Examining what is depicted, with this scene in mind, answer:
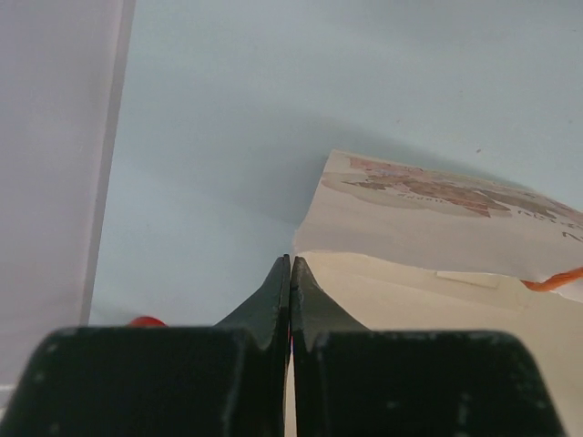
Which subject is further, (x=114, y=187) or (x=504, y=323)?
(x=114, y=187)

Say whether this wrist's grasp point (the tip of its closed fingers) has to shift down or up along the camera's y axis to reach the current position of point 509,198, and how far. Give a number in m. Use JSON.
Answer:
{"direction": "up", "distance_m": 0.039}

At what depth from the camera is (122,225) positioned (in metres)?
0.54

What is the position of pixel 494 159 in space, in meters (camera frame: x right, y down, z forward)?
(0.202, -0.062, 0.358)

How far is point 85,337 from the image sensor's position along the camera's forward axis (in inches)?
1.34

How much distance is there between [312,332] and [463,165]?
35.2cm

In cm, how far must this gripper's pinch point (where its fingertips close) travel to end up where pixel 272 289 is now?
4.6

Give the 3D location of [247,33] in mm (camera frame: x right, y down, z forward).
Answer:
(-55, -218, 410)

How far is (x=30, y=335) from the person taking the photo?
547mm

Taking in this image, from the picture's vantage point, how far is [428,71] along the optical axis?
14.15 inches

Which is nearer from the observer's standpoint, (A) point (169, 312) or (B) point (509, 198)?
(B) point (509, 198)

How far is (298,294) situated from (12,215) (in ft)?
1.65

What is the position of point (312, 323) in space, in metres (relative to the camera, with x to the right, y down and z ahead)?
(0.004, 0.023, 0.079)

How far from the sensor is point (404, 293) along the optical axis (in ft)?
1.27

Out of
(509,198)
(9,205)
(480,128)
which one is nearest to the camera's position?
(509,198)

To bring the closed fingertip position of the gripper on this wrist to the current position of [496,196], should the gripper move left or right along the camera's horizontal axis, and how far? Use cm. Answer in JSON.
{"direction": "right", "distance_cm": 18.9}

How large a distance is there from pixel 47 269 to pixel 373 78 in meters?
0.53

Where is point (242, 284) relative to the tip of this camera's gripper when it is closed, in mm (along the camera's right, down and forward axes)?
(-69, 69, 338)

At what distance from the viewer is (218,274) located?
49.8 centimetres

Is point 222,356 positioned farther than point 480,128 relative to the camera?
No

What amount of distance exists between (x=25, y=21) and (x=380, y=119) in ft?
1.30

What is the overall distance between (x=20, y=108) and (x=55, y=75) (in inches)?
2.27

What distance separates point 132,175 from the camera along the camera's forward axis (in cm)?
50.9

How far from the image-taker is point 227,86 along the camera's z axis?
0.43m

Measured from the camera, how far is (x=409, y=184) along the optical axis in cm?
32.9

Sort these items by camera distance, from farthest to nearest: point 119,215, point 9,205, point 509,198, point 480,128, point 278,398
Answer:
point 119,215 → point 9,205 → point 480,128 → point 509,198 → point 278,398

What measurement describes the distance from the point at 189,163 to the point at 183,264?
5.76 inches
